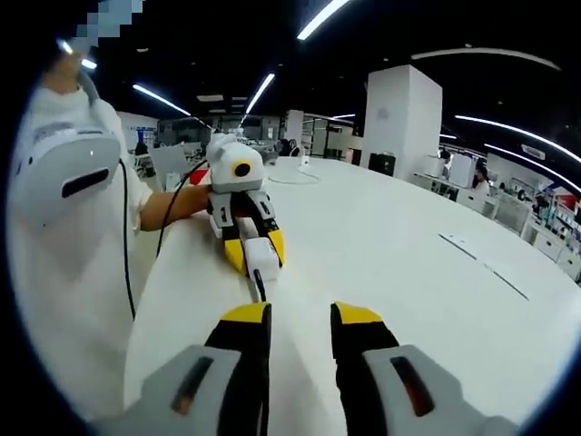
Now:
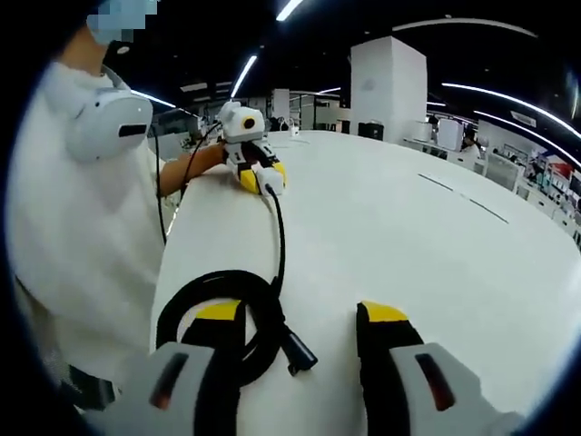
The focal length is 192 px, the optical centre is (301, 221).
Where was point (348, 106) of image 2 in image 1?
[361, 135]
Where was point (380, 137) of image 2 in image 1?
[391, 171]
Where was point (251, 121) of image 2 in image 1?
[246, 166]
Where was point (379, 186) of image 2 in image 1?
[398, 264]
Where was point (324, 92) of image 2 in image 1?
[338, 117]
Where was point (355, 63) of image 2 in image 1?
[371, 90]
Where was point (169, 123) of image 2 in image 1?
[182, 131]
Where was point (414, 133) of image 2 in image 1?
[426, 167]
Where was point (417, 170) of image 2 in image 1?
[436, 227]
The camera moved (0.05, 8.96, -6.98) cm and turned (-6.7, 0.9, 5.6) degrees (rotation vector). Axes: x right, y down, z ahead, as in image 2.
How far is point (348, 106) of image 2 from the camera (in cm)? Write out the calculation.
Match in image 1: (361, 135)
Lens distortion: too large to triangulate
Depth: about 316.0 cm
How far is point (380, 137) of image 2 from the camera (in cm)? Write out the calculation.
Match in image 1: (391, 171)
Lens distortion: too large to triangulate
Depth: about 253.3 cm
